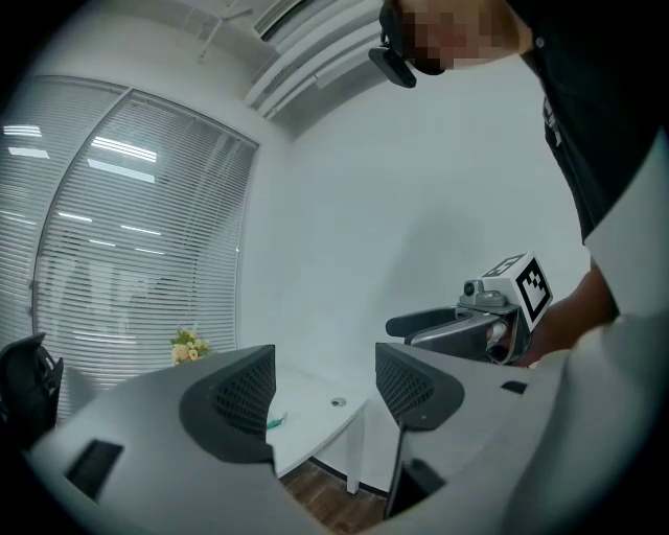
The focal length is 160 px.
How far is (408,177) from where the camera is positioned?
24.04 inches

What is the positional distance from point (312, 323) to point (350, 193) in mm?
724

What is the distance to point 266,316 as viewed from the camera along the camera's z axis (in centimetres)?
92.1

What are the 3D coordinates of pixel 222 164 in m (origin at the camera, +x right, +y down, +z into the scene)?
(-0.750, -0.688, 0.807)

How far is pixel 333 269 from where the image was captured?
78.2cm

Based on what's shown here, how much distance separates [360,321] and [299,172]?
1.13 metres

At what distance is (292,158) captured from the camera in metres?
1.21

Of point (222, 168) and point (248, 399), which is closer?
point (248, 399)

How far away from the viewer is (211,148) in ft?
2.44

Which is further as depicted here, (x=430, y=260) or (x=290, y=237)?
(x=290, y=237)

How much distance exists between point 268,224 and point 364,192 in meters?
0.69

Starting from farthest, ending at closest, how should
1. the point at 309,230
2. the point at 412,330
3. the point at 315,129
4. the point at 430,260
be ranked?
the point at 315,129 → the point at 309,230 → the point at 430,260 → the point at 412,330

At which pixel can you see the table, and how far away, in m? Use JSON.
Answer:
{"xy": [315, 402], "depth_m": 0.549}

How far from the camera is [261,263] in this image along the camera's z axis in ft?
3.15

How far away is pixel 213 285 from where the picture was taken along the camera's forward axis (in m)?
0.72

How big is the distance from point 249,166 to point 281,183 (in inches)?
11.32

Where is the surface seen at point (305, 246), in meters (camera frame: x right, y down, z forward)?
(-0.173, -0.129, 0.924)

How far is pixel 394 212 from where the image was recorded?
2.075 feet
